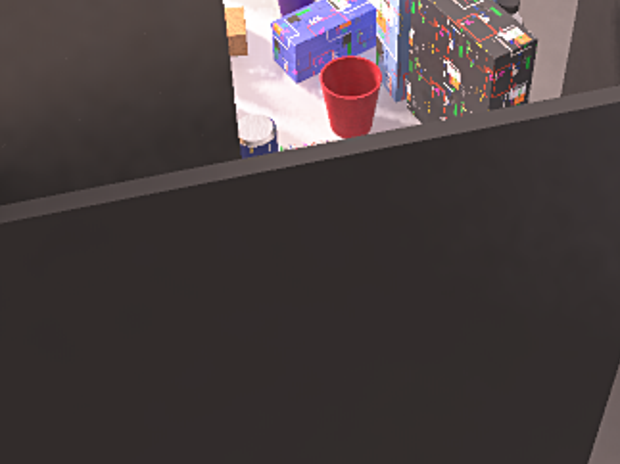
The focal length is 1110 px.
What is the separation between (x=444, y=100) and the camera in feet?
4.550

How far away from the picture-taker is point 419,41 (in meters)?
1.374

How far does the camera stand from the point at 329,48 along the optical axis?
1.516m

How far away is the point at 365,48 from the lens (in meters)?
1.561

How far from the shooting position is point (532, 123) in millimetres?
1007

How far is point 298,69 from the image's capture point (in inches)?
59.39

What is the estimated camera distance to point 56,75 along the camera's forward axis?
103.1cm

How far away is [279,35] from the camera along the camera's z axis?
59.06 inches
